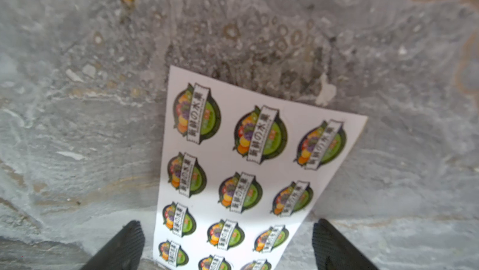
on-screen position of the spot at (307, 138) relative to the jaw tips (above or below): above
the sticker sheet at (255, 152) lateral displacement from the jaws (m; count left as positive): -0.010
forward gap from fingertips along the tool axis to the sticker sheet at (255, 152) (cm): 0.6
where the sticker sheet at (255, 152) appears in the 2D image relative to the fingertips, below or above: above
